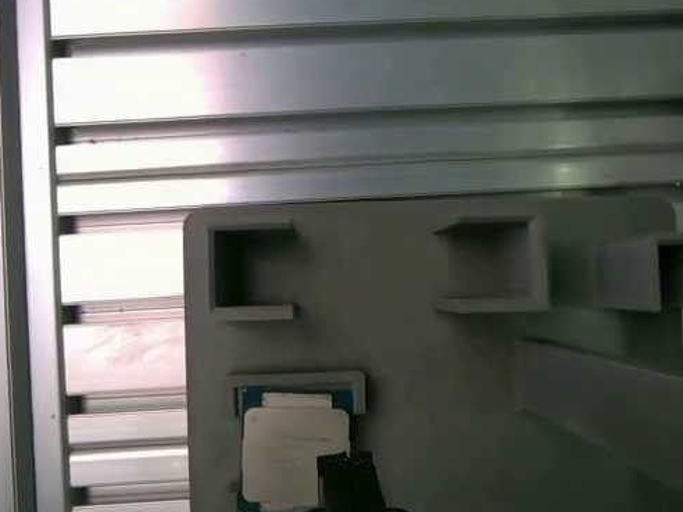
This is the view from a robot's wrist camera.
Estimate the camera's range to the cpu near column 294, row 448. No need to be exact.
219mm.
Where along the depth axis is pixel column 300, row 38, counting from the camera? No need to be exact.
251mm.
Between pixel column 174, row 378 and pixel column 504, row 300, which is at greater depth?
Pixel column 174, row 378.
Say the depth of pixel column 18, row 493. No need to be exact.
230mm.
